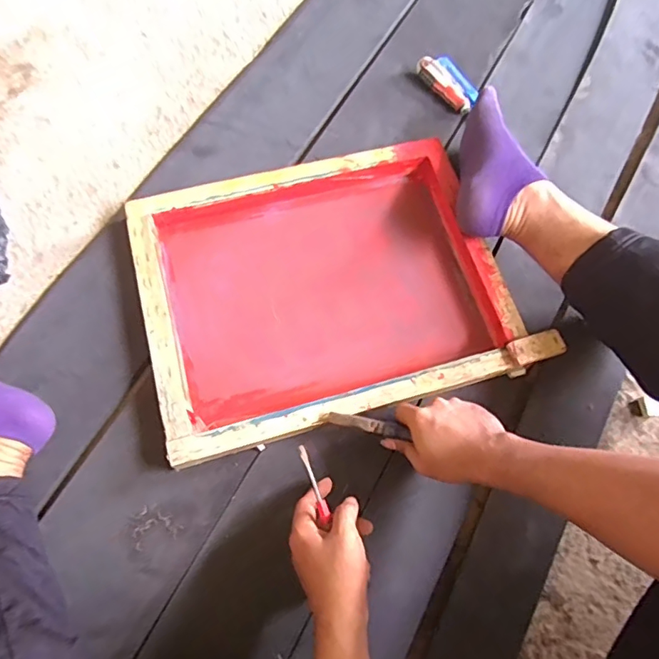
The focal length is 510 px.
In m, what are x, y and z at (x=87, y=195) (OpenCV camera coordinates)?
(-0.344, -0.191, 0.729)

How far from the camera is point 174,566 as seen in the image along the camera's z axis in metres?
0.555

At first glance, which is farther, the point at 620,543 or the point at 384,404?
the point at 384,404

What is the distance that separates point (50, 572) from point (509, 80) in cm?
91.5

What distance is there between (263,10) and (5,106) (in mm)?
439

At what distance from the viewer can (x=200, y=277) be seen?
68.9cm

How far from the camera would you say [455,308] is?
677mm

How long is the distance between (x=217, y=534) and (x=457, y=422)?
29.3 centimetres

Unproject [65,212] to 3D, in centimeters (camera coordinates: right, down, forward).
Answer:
(-37.0, -16.5, 72.0)

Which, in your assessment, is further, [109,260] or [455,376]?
[109,260]

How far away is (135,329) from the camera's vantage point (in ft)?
2.102

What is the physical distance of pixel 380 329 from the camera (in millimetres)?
665

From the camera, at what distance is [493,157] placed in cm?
66.0

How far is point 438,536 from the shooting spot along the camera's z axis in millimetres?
592

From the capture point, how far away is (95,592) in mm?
526

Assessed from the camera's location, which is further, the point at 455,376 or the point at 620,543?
the point at 455,376

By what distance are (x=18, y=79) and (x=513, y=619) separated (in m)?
1.004

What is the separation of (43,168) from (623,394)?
0.859 meters

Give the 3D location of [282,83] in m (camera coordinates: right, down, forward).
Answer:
(-0.073, -0.383, 0.800)

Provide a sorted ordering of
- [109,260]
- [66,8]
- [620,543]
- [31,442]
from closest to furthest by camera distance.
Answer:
[620,543] < [31,442] < [109,260] < [66,8]

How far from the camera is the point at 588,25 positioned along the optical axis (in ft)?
2.839

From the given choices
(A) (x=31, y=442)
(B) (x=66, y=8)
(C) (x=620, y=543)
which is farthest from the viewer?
(B) (x=66, y=8)

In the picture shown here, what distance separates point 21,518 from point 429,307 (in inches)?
20.29
